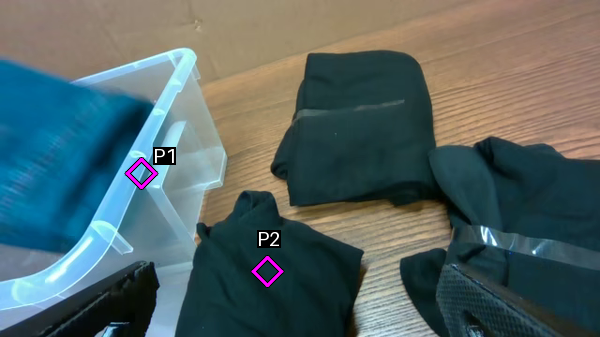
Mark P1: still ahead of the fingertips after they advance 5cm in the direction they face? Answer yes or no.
Yes.
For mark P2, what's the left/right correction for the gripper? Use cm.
2.1cm to the left.
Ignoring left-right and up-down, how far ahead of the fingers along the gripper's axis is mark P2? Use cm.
Roughly 9.0cm.
